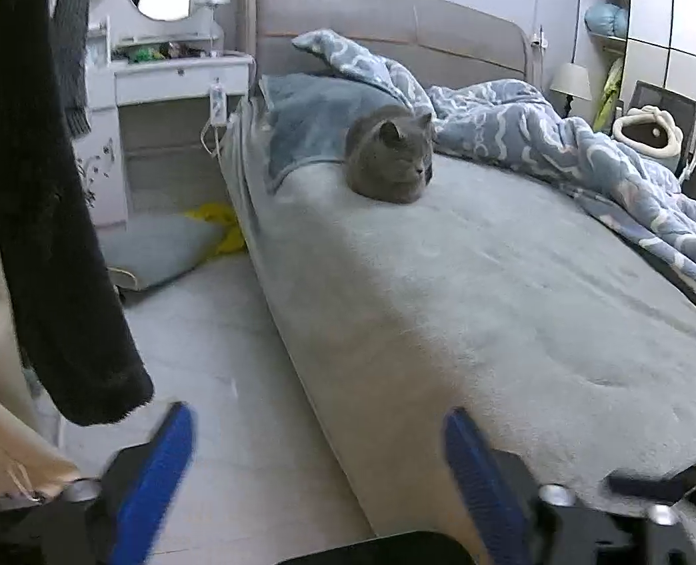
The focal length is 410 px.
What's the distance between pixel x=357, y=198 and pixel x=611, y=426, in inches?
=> 20.9 in
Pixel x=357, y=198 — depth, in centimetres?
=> 69.4 cm
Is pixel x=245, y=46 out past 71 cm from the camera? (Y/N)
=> Y
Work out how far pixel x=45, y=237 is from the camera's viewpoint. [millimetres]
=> 294 mm
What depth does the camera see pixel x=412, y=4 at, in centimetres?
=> 155.8 cm
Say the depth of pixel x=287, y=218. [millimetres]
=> 833 mm
